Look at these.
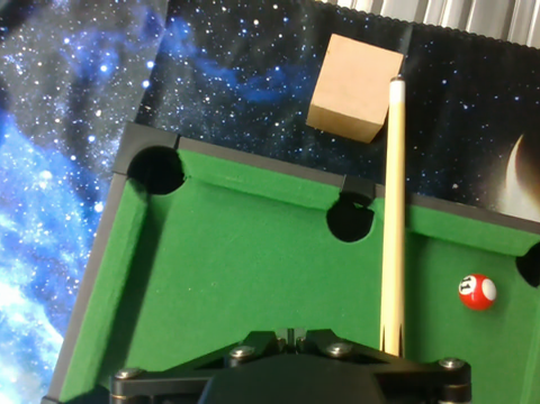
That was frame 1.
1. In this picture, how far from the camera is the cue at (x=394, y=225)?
34.4cm
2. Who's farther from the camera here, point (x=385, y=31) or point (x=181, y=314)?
Point (x=385, y=31)
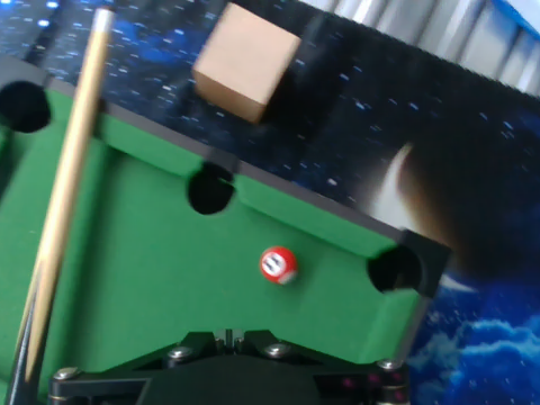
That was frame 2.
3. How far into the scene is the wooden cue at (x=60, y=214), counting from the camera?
32.4cm
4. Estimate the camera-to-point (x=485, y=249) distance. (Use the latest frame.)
43.9cm
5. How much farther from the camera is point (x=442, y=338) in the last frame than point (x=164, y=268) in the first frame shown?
5.6cm
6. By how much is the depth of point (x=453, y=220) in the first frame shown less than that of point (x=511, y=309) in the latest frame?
8.3cm
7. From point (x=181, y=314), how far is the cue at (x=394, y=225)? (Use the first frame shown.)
16.3cm
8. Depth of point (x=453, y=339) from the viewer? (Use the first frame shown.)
36.0cm
